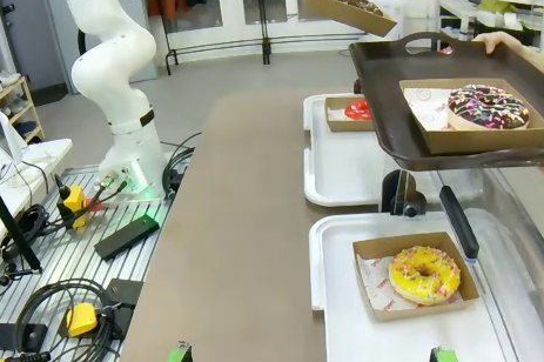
Suppose a toy car drives from the yellow donut straight to the photo's right side. Does it have to cross the middle of the photo?
(a) yes (b) no
b
If the robot turned its wrist camera as little as possible so that the box located at 375,248 ended up dead centre, would it turn left or right?
(a) left (b) right
b
